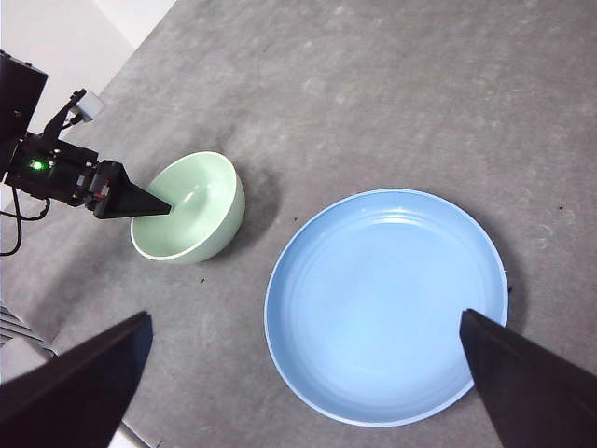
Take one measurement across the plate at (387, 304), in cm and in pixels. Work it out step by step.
True size ≈ 19.5 cm
Edges: (324, 415), (442, 199)
Apparent size = √((442 - 324)² + (415 - 199)²) = 246 px
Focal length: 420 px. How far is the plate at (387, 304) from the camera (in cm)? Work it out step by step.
Distance = focal length · true size / apparent size = 420 · 19.5 / 246 = 33.3 cm
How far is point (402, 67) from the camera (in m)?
0.489
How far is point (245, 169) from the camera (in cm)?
51.3
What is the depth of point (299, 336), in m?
0.363
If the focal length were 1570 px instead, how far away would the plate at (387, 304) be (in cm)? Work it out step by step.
Distance = focal length · true size / apparent size = 1570 · 19.5 / 246 = 124.5 cm
